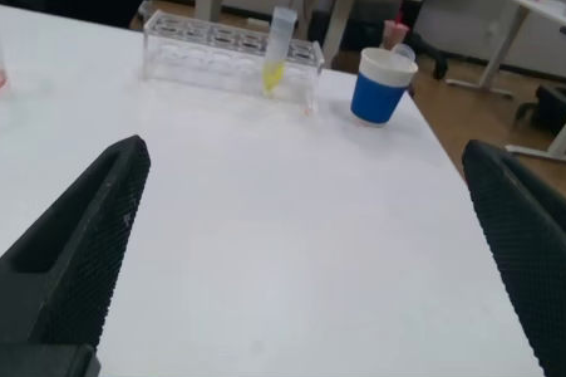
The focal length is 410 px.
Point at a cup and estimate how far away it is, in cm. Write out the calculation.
Location: (388, 69)
Opposite edges: (366, 119), (392, 53)
Size in the image = sqrt((392 - 366)**2 + (119 - 53)**2) = 71 px
True size ~ 9.8 cm
Depth = focal length * true size / size in the image = 410 * 9.8 / 71 = 56.6 cm
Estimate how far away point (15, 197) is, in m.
0.343
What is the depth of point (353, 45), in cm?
319.5
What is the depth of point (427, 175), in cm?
51.0
